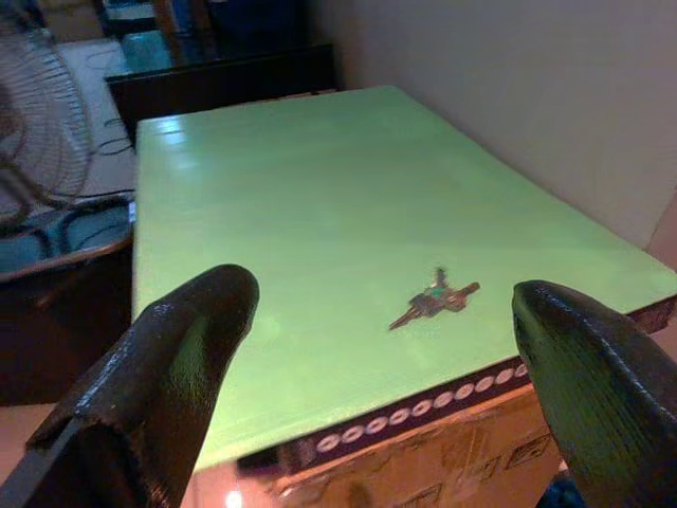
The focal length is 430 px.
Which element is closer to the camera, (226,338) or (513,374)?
(226,338)

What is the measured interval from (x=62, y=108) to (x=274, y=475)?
2.261ft

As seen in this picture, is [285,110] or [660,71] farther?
[285,110]

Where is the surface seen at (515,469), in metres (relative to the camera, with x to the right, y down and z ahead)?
(0.176, 0.221, 0.438)

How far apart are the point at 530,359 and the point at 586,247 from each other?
0.376m

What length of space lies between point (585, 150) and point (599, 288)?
0.155 meters

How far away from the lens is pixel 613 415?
64 mm

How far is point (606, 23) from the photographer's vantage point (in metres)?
0.386

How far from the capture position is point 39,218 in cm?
88.2

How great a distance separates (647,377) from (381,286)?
1.048 feet

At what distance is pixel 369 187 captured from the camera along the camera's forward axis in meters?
0.511

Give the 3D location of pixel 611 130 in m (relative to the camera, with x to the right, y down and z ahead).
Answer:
(0.253, -0.115, 0.406)

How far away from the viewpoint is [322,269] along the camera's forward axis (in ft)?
1.318

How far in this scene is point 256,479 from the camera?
0.981 feet

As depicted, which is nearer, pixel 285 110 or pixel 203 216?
pixel 203 216

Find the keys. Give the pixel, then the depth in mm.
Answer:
(434, 300), 365 mm

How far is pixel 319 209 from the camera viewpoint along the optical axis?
480 millimetres

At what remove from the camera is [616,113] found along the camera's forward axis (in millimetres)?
397
